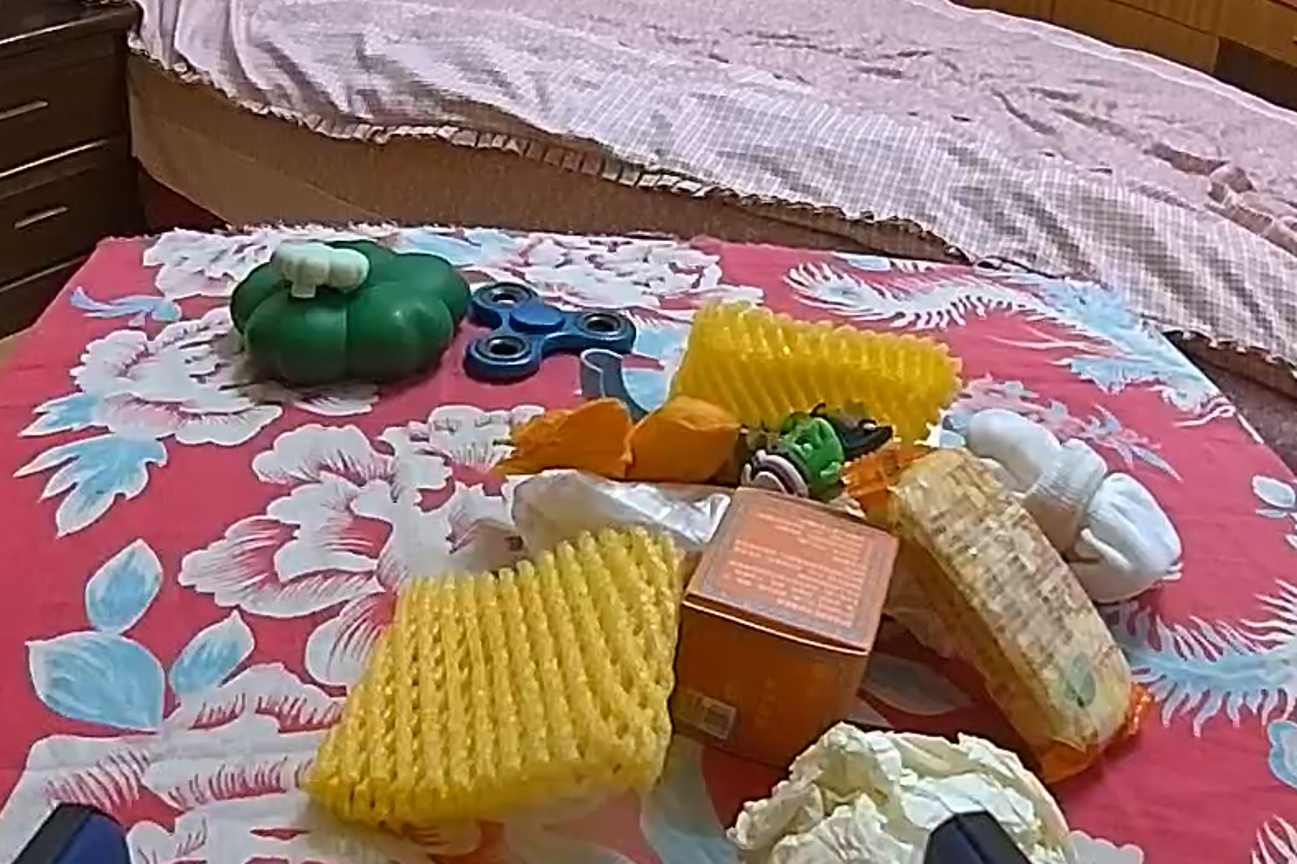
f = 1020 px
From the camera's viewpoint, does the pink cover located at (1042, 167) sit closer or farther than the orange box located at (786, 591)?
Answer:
farther
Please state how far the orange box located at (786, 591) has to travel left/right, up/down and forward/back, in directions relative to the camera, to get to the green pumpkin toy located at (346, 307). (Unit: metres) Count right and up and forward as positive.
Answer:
[-0.13, 0.10, 0.14]
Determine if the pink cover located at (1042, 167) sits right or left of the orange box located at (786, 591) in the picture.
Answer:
right
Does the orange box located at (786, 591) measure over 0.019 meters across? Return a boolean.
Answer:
True
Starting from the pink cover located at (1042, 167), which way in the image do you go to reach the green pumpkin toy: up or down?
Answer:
down
